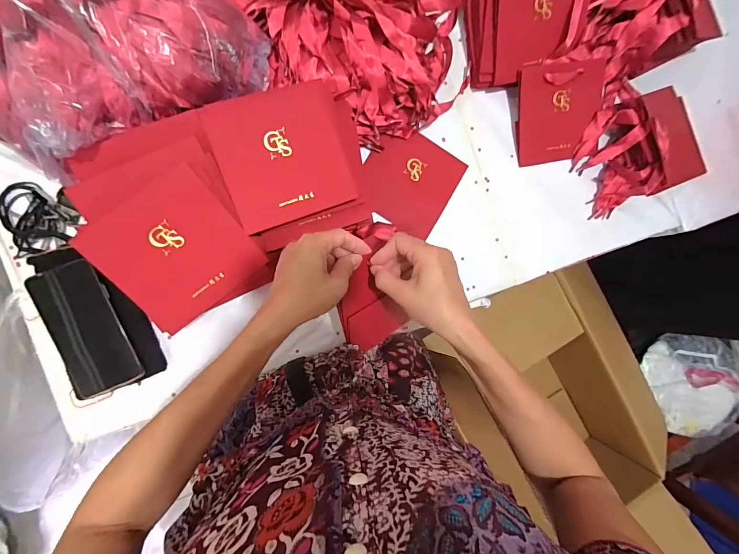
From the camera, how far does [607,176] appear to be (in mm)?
580

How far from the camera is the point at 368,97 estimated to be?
0.486m

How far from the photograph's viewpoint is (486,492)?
0.234 meters

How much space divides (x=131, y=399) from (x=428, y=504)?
452 mm

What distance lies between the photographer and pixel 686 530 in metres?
0.781

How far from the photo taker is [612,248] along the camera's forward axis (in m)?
0.595

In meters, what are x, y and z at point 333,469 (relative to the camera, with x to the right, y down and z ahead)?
(-0.025, 0.135, 0.253)

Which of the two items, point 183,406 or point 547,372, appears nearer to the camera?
point 183,406

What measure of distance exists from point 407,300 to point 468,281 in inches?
8.95

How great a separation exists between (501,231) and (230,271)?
1.336 ft

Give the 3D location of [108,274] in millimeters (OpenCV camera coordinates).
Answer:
(-273, -3, 377)

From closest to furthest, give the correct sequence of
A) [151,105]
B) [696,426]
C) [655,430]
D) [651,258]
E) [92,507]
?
[92,507] < [151,105] < [651,258] < [655,430] < [696,426]

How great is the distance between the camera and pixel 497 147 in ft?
1.865

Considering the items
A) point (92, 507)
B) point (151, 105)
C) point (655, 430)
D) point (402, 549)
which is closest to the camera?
point (402, 549)

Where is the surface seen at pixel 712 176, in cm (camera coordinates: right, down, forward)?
(59.7, -17.5, 62.7)

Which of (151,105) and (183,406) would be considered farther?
(151,105)

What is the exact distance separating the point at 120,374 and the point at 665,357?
1.250 metres

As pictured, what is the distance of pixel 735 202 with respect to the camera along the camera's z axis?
64.0 centimetres

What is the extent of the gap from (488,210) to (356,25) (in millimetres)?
317

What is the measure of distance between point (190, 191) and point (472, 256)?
0.400 meters

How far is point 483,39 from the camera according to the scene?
518 mm

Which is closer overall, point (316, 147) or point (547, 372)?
point (316, 147)

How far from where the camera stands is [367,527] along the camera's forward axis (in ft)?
0.697
